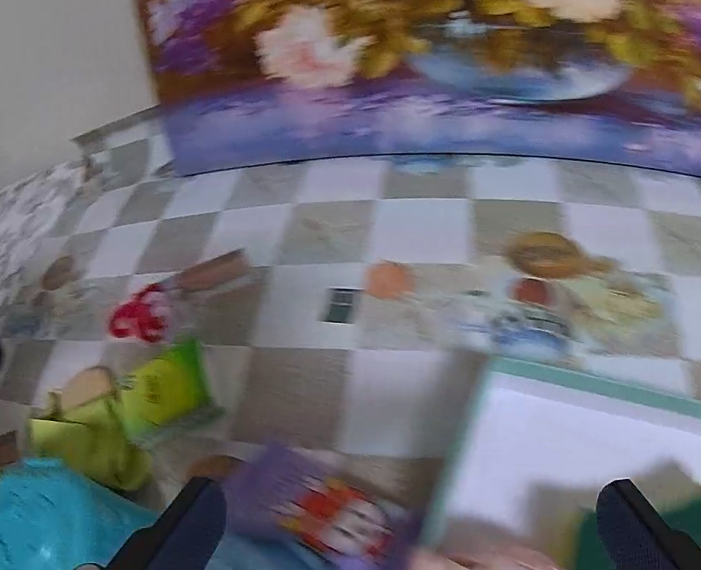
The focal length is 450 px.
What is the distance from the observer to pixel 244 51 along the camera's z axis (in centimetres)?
32.3

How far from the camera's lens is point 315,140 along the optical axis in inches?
14.20

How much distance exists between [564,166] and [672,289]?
0.429 feet

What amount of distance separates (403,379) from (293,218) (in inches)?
6.18

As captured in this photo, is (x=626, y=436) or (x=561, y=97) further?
(x=561, y=97)

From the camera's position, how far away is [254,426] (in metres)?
0.239

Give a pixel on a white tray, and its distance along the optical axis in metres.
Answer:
(654, 418), 0.182 metres

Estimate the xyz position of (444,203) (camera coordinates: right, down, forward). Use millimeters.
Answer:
(66, -59, 310)

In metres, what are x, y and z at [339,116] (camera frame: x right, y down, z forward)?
(-0.011, -0.136, 0.343)

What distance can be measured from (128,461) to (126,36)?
0.446 meters

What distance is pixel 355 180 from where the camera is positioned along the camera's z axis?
1.130 ft

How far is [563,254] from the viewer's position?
26.4 cm

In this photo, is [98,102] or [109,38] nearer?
[109,38]

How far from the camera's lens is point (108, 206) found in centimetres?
42.1

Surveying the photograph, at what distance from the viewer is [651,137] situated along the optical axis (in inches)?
11.14

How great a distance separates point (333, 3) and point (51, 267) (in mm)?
357

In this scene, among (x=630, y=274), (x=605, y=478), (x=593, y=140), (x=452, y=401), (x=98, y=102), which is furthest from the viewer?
(x=98, y=102)

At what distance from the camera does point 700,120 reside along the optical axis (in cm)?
25.9
